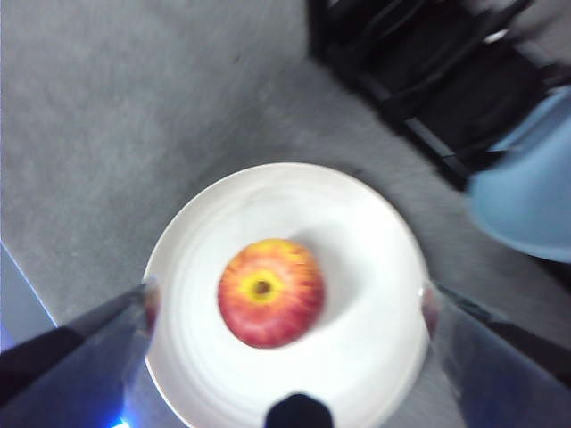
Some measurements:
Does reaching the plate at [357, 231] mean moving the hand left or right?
right
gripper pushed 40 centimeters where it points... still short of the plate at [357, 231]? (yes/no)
no
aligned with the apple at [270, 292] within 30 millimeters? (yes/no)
no
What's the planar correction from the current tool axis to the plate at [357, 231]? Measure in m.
right: 0.049 meters, then down: 0.049 meters
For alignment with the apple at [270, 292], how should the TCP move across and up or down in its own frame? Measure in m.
left: 0.013 meters, then down: 0.058 meters
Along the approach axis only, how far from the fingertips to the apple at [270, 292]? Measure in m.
0.090 meters
